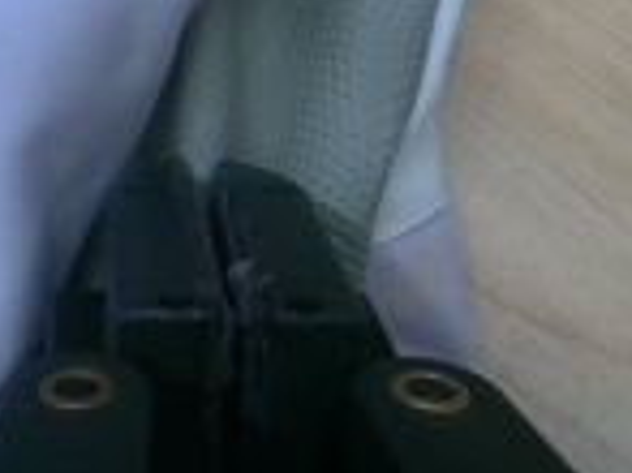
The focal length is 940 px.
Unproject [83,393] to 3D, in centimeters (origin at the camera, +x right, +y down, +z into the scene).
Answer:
(-1.7, 1.2, 6.9)

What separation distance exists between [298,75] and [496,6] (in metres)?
0.051

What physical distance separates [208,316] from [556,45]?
8.6 centimetres

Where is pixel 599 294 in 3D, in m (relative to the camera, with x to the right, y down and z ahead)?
(0.035, 0.007, 0.129)

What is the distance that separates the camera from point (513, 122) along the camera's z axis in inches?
5.39

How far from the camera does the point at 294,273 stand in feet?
0.265

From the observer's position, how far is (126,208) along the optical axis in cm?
8.6

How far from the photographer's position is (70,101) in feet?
0.257

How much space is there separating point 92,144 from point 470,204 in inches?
2.46

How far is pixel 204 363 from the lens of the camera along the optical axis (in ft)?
0.244

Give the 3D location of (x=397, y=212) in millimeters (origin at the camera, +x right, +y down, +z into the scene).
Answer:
(8, -3, 105)

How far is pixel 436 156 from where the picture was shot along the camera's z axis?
0.124m

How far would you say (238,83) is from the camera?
102 mm

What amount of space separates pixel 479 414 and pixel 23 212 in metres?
0.039

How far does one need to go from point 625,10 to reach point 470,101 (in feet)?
0.089

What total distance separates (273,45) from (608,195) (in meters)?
0.054

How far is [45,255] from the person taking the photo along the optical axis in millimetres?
81

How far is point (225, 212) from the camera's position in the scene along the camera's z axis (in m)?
0.090
